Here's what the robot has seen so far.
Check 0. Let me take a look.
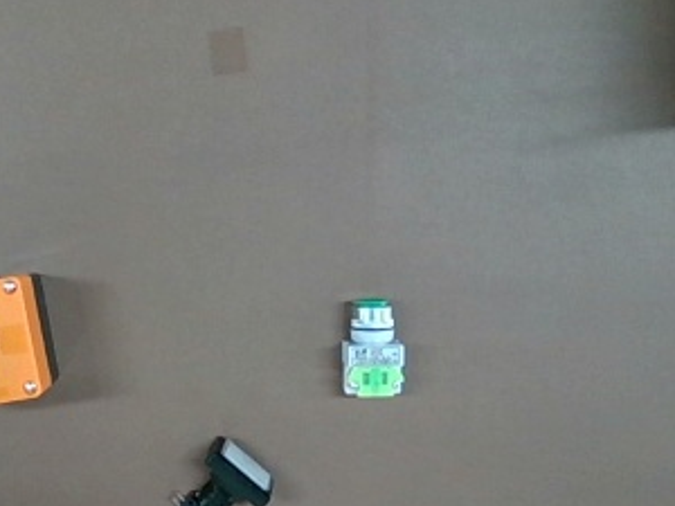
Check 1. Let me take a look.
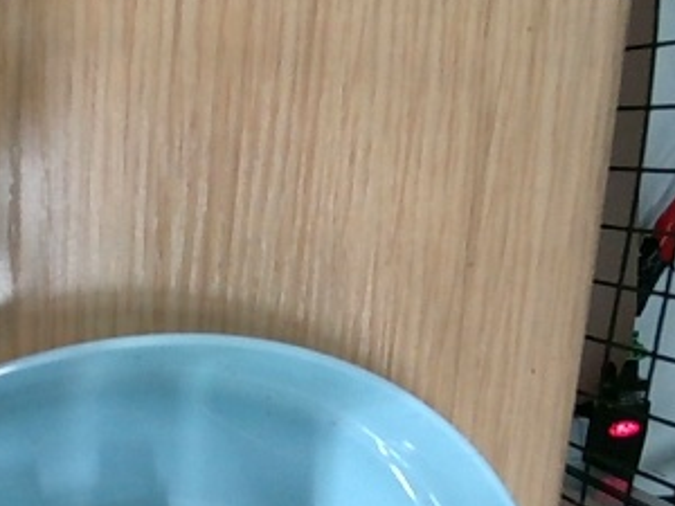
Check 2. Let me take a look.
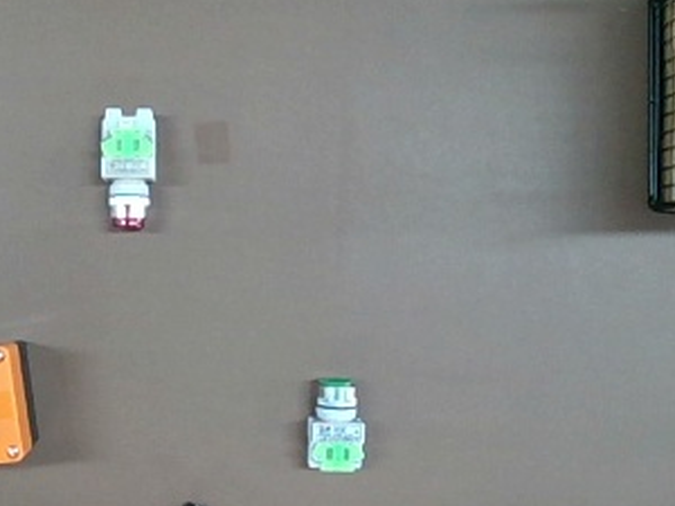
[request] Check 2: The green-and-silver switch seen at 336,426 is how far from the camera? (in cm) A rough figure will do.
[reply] 61 centimeters
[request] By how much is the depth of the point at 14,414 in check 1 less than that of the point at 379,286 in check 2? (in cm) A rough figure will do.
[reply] 50 centimeters
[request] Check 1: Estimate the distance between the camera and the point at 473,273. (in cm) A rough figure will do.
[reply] 19 centimeters
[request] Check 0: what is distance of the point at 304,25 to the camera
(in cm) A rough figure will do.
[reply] 59 centimeters
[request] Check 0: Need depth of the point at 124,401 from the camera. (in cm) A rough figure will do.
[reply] 58 centimeters
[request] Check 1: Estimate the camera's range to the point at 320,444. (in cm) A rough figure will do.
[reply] 17 centimeters
